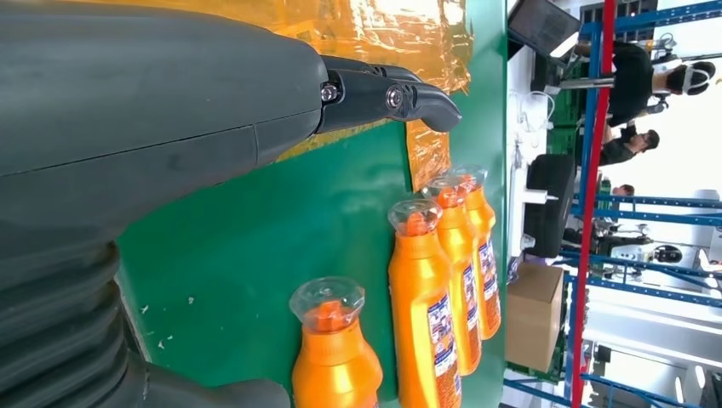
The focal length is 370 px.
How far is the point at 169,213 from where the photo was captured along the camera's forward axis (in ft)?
0.769

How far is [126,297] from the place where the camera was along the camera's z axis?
218 millimetres
